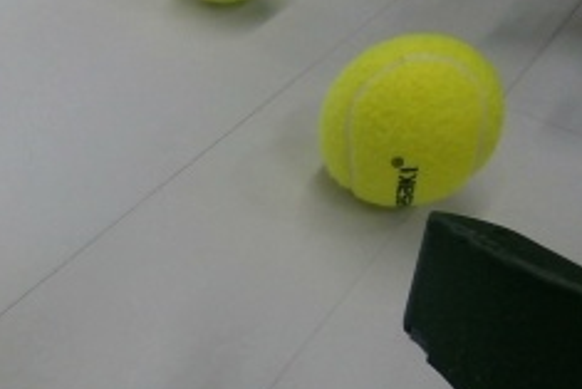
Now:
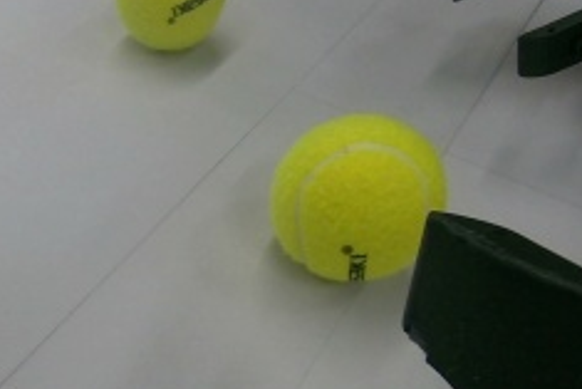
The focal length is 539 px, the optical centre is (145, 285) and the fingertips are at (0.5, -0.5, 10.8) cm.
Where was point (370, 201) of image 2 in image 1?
[424, 109]
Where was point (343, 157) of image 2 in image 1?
[398, 66]
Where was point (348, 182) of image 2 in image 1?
[403, 91]
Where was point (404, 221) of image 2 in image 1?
[459, 132]
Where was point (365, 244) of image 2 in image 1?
[416, 155]
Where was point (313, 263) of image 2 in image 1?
[360, 185]
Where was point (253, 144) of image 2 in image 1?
[302, 87]
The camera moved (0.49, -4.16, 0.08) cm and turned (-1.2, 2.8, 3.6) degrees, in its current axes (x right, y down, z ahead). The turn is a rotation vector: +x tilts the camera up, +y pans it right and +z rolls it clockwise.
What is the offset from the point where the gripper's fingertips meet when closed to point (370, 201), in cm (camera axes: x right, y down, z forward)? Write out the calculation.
Match in image 1: (424, 109)
Lens distortion: small
With the camera's turn undone = (424, 109) rotated by (1.2, -2.8, -3.6) degrees = (382, 85)
Parallax in y = 85 - 201 = -116 px
Pixels from centre = 85 - 285 = -200 px
Depth = (focal length * move down - pixels from centre * move ahead) / parallax = (539 * (-4.16) - (-200) * 0.08) / (-116) = (-2242.24 - (-16)) / (-116) = -2226.24 / (-116) = 19.2 cm
Right of the camera = (x - centre x) * depth / focal length = (370 - 145) * 19.2 / 539 = 8.0 cm
Down from the camera = (y - centre y) * depth / focal length = (201 - 285) * 19.2 / 539 = -3.0 cm
From the fingertips = (right, down, depth) - fingertips = (8.0, -3.0, 19.2) - (0.5, -0.5, 10.8) = (7.5, -2.5, 8.4) cm
Between the fingers? no
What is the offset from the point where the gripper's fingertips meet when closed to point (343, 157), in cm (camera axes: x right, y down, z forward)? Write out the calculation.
Match in image 1: (398, 66)
Lens distortion: small
With the camera's turn undone = (398, 66) rotated by (1.2, -2.8, -3.6) degrees = (354, 43)
Parallax in y = 43 - 157 = -114 px
Pixels from centre = 43 - 285 = -242 px
Depth = (focal length * move down - pixels from centre * move ahead) / parallax = (539 * (-4.16) - (-242) * 0.08) / (-114) = (-2242.24 - (-19.36)) / (-114) = -2222.88 / (-114) = 19.5 cm
Right of the camera = (x - centre x) * depth / focal length = (343 - 145) * 19.5 / 539 = 7.2 cm
Down from the camera = (y - centre y) * depth / focal length = (157 - 285) * 19.5 / 539 = -4.6 cm
From the fingertips = (right, down, depth) - fingertips = (7.2, -4.6, 19.5) - (0.5, -0.5, 10.8) = (6.7, -4.1, 8.7) cm
Between the fingers? no
